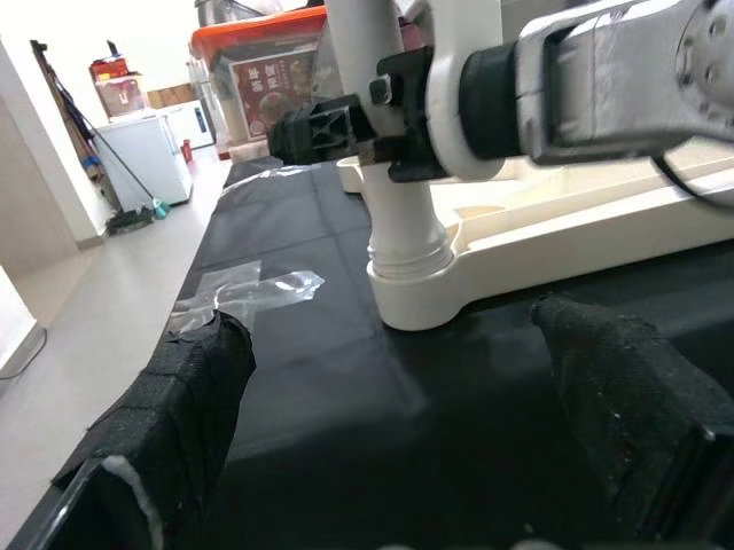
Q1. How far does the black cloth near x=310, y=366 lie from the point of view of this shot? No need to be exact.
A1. approximately 28 cm

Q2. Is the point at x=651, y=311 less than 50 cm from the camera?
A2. yes

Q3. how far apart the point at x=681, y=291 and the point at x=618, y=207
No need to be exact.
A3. approximately 6 cm

